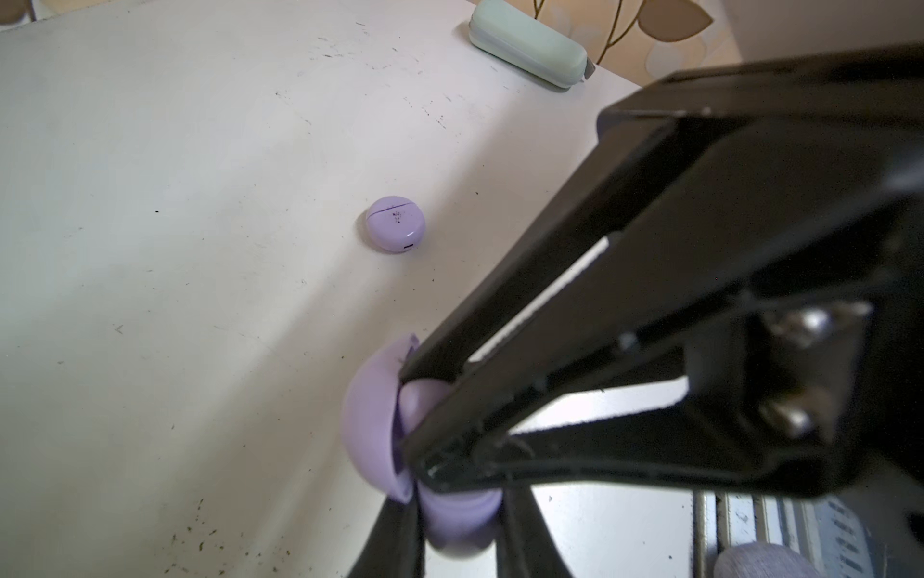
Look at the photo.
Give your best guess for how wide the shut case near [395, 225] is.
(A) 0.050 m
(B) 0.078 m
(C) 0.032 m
A
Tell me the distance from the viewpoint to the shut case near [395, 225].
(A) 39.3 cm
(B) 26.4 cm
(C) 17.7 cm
B
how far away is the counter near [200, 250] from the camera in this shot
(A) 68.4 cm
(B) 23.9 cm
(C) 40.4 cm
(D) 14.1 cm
B
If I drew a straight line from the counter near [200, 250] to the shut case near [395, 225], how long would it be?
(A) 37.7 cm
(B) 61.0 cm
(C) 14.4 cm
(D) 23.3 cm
C
